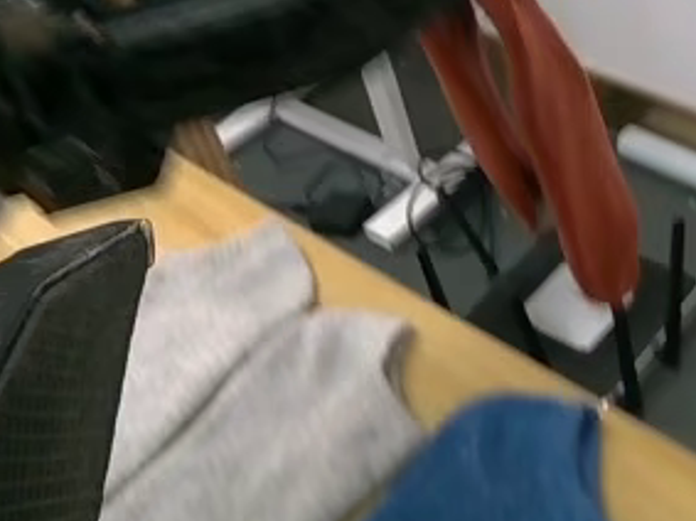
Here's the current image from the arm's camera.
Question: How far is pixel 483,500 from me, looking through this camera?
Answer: 13.3 in.

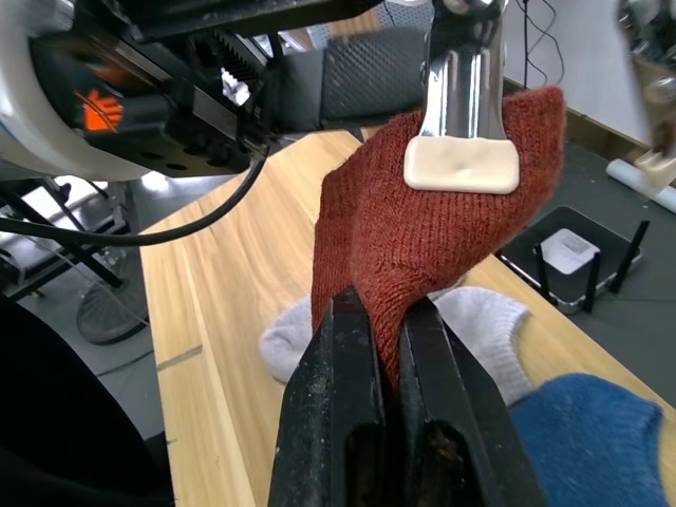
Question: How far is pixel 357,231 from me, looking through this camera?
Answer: 3.6 in.

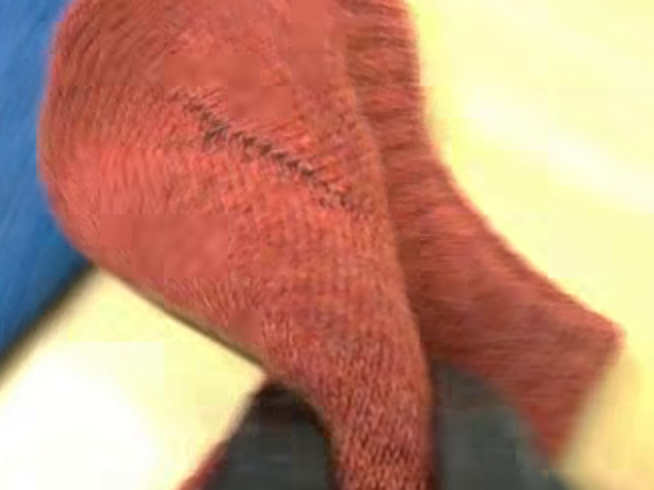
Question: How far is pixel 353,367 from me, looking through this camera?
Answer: 2.8 in.

